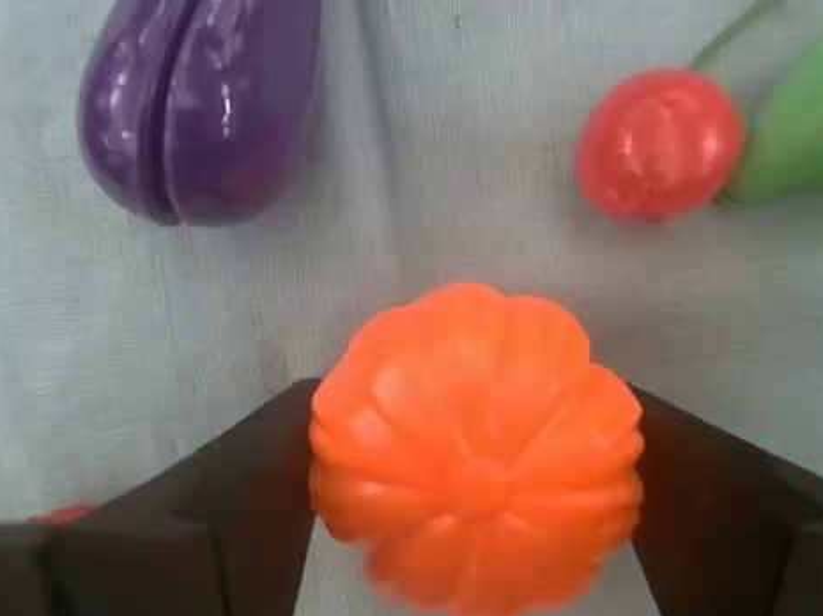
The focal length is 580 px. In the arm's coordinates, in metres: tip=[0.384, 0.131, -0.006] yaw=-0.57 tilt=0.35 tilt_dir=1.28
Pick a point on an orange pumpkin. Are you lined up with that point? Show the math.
Orange pumpkin: pixel (471, 450)
Where the gripper would land: (476, 416)
Offset right in the picture ≈ -0.001 m
Offset up in the picture ≈ 0.002 m
Picture right, in the arm's axes = (cos(yaw), sin(yaw)) = (cos(-0.57), sin(-0.57)) = (0.842, -0.540)
Picture up, in the arm's axes = (-sin(yaw), cos(yaw)) = (0.540, 0.842)
Move = offset right × picture right + offset up × picture up = -0.001 × (0.842, -0.540) + 0.002 × (0.540, 0.842) = (0.000, 0.002) m
Target = tip + move = (0.384, 0.131) + (0.000, 0.002) = (0.384, 0.133) m
Distance to move = √(0.000² + 0.002²) = 0.002 m
Lined up (within 0.02 m)? 0.002 < 0.02, so yes
